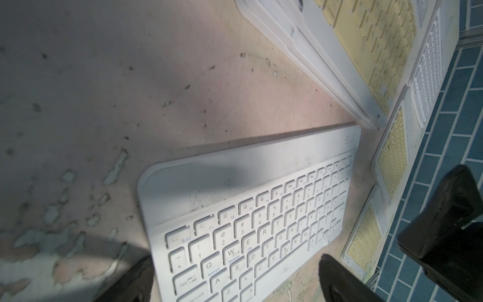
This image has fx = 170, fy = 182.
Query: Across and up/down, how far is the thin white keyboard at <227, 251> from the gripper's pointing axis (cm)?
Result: left 0.7 cm, down 2.1 cm
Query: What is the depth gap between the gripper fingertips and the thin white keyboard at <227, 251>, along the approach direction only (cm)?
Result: 1.9 cm
